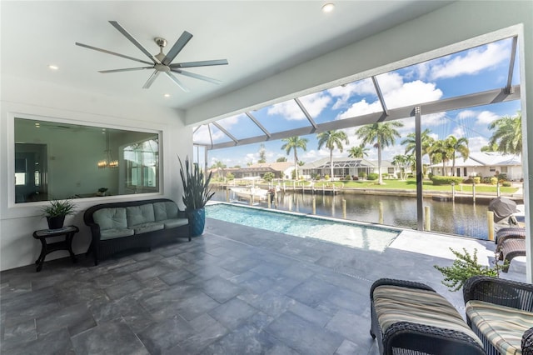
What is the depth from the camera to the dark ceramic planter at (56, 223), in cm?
372.8
